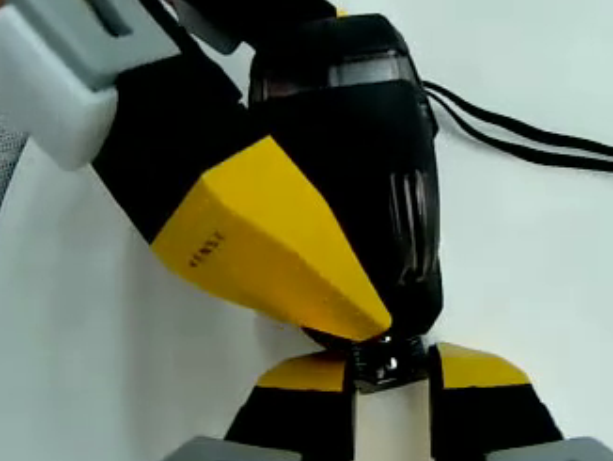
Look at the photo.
**Question:** please estimate depth for the spot at (x=262, y=275)
(in metres)
**Answer:** approx. 0.075 meters

**Question:** Say whether the spot at (x=597, y=125) sits closer to the lens than the spot at (x=422, y=256) does. Return a boolean.
**Answer:** false

**Question:** Judging by depth only, is the spot at (x=448, y=100) nearer to the viewer than the spot at (x=454, y=277)? Return a boolean.
**Answer:** false

